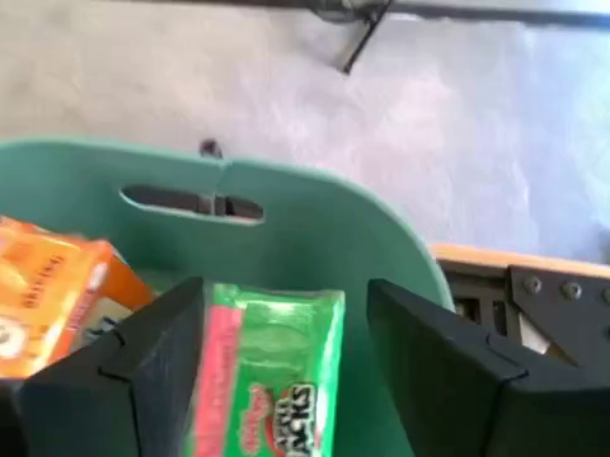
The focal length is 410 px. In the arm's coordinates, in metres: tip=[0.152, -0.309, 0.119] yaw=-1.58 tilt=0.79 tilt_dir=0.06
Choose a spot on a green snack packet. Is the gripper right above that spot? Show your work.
Green snack packet: pixel (272, 382)
Going straight down, the gripper lands at: (290, 302)
Offset right in the image ≈ -0.006 m
Offset up in the image ≈ -0.021 m
Image right, in the arm's axes = (cos(yaw), sin(yaw)) = (cos(-1.58), sin(-1.58)) = (-0.009, -1.000)
Image up, in the arm's axes = (-sin(yaw), cos(yaw)) = (1.000, -0.009)
Move = offset right * image right + offset up * image up = -0.006 * (-0.009, -1.000) + (-0.021) * (1.000, -0.009) = (-0.021, 0.006) m
New position = tip + move = (0.152, -0.309) + (-0.021, 0.006) = (0.131, -0.303) m
Distance to move = sqrt((-0.021)^2 + 0.006^2) = 0.022 m
Lined up (within 0.02 m)? 0.022 >= 0.02, so no
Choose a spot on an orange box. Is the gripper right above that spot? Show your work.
Orange box: pixel (12, 311)
Going straight down, the gripper lands at: (290, 302)
Offset right in the image ≈ -0.079 m
Offset up in the image ≈ -0.003 m
Image right, in the arm's axes = (cos(yaw), sin(yaw)) = (cos(-1.58), sin(-1.58)) = (-0.009, -1.000)
Image up, in the arm's axes = (-sin(yaw), cos(yaw)) = (1.000, -0.009)
Move = offset right * image right + offset up * image up = -0.079 * (-0.009, -1.000) + (-0.003) * (1.000, -0.009) = (-0.002, 0.079) m
New position = tip + move = (0.152, -0.309) + (-0.002, 0.079) = (0.150, -0.230) m
Distance to move = sqrt((-0.002)^2 + 0.079^2) = 0.079 m
Lined up (within 0.02 m)? 0.079 >= 0.02, so no
